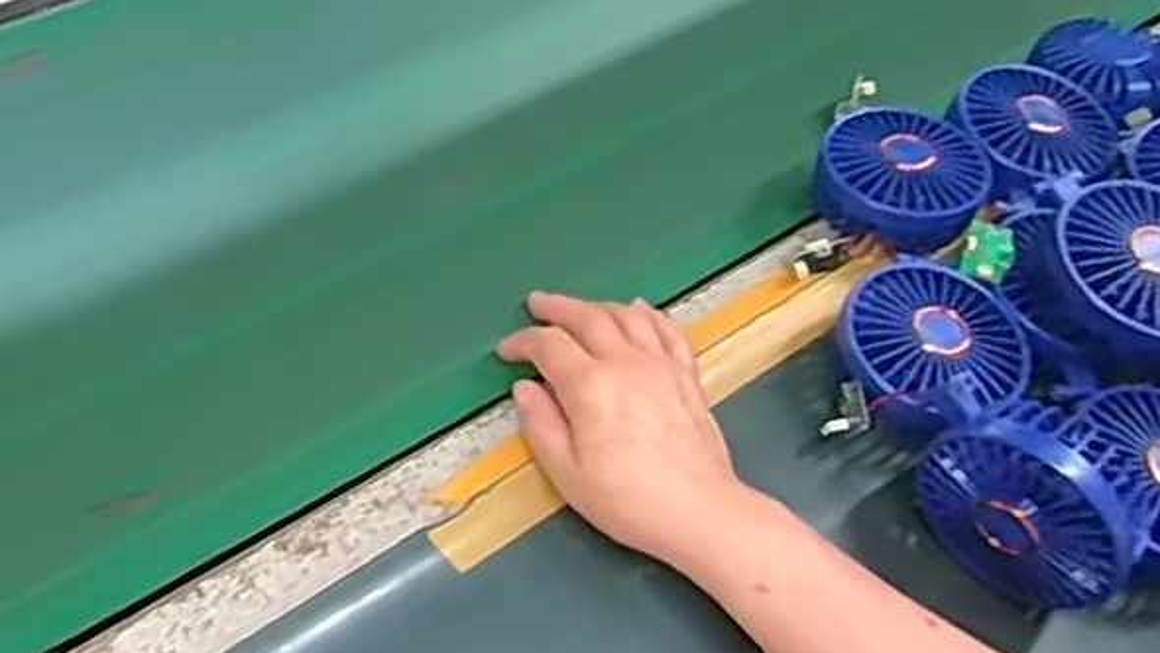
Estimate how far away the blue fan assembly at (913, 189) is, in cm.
62.4
